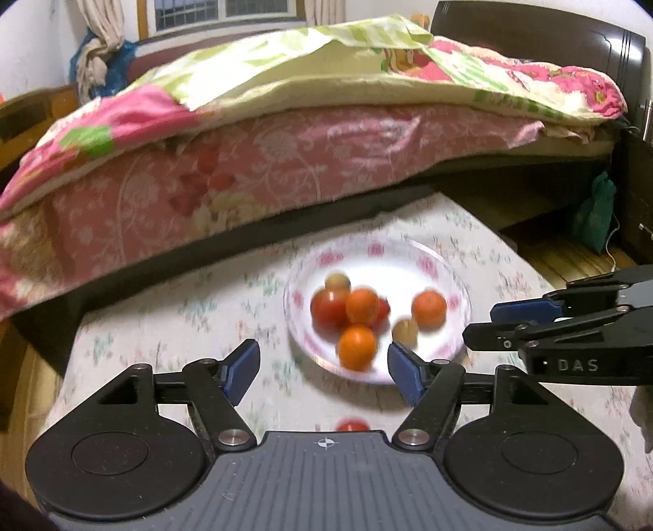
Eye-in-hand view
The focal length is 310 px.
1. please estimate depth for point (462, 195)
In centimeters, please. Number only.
48.2
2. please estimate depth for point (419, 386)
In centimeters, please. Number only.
9.7
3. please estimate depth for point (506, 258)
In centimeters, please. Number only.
36.0
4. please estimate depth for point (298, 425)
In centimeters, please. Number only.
22.6
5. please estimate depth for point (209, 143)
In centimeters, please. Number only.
29.2
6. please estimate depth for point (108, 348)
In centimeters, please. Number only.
26.7
